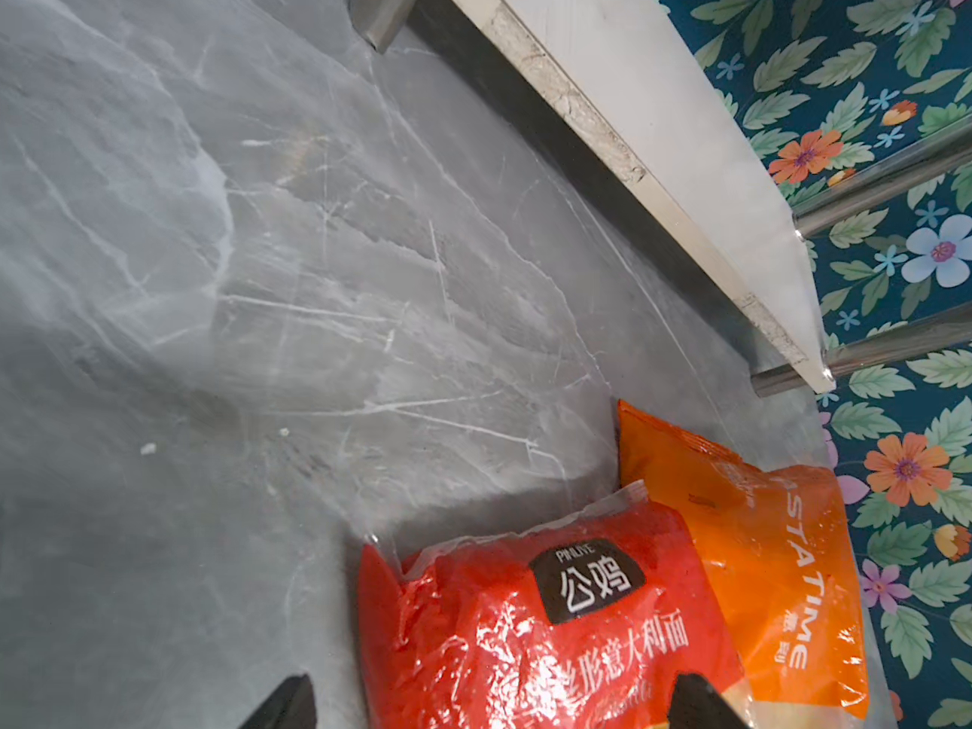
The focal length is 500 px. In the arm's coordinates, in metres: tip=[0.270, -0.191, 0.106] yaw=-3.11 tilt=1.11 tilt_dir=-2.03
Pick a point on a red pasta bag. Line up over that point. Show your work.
Red pasta bag: at (530, 641)
Spot straight below the gripper: (295, 687)
Error right in the image: about 0.056 m
Error up in the image: about 0.012 m
Image right, in the arm's axes = (cos(yaw), sin(yaw)) = (cos(-3.11), sin(-3.11)) = (-1.000, -0.032)
Image up, in the arm's axes = (-sin(yaw), cos(yaw)) = (0.032, -1.000)
Move = error right * image right + error up * image up = 0.056 * (-1.000, -0.032) + 0.012 * (0.032, -1.000) = (-0.056, -0.014) m
New position = tip + move = (0.270, -0.191) + (-0.056, -0.014) = (0.214, -0.205) m
Distance to move = sqrt((-0.056)^2 + (-0.014)^2) = 0.058 m
Already lined up (within 0.02 m)? 0.058 >= 0.02, so no
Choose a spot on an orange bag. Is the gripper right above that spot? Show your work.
Orange bag: at (766, 521)
Spot straight below the gripper: (295, 687)
Error right in the image: about 0.241 m
Error up in the image: about 0.076 m
Image right, in the arm's axes = (cos(yaw), sin(yaw)) = (cos(-3.11), sin(-3.11)) = (-1.000, -0.032)
Image up, in the arm's axes = (-sin(yaw), cos(yaw)) = (0.032, -1.000)
Move = error right * image right + error up * image up = 0.241 * (-1.000, -0.032) + 0.076 * (0.032, -1.000) = (-0.239, -0.084) m
New position = tip + move = (0.270, -0.191) + (-0.239, -0.084) = (0.031, -0.275) m
Distance to move = sqrt((-0.239)^2 + (-0.084)^2) = 0.253 m
Lined up (within 0.02 m)? 0.253 >= 0.02, so no
